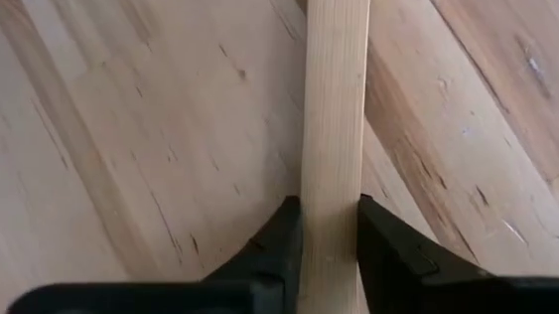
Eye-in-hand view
Between pixel (x=400, y=215) and the pale wooden turner at (x=331, y=105), how far is it?
a) 0.037 m b) 0.018 m c) 0.004 m d) 0.009 m
Answer: a)
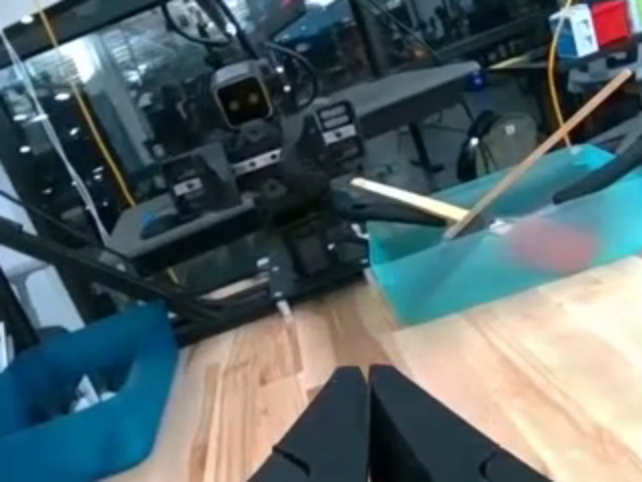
Between pixel (x=561, y=75) and pixel (x=579, y=169), how far is it?
a) 3.598 m b) 1.809 m
Answer: b)
